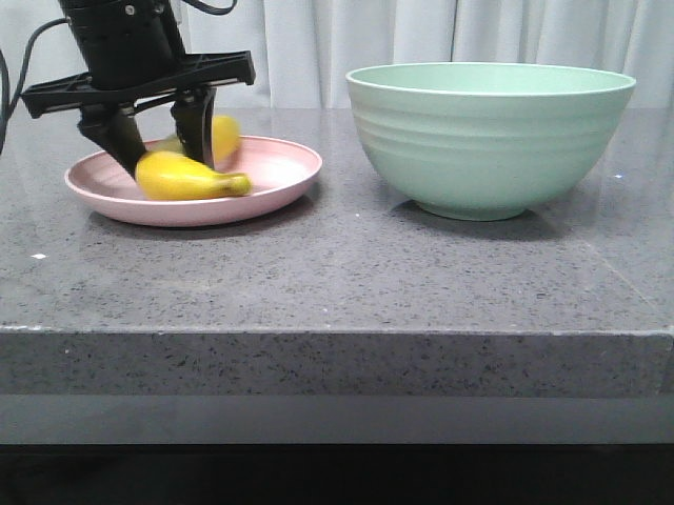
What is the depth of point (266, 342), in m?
0.252
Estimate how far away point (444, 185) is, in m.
0.331
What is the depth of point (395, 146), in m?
0.335
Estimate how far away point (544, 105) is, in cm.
29.1
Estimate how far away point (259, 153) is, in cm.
50.2
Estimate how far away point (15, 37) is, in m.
0.794
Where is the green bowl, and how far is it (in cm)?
(458, 141), 30.7 cm
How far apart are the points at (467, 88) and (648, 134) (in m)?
0.537
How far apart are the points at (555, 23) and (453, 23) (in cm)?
15.1
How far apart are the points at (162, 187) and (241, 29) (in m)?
0.538
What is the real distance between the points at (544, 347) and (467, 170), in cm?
11.8
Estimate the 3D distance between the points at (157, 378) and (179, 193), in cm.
13.0
